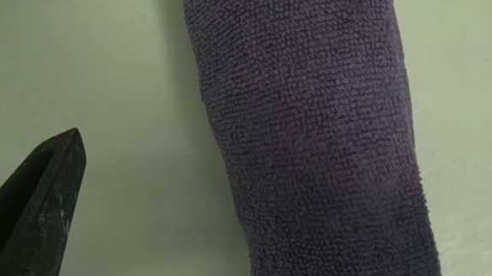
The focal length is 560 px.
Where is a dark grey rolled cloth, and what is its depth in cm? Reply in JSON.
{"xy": [311, 109], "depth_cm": 12.7}
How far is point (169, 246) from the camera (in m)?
0.17
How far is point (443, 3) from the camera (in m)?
0.18
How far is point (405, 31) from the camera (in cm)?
17.7
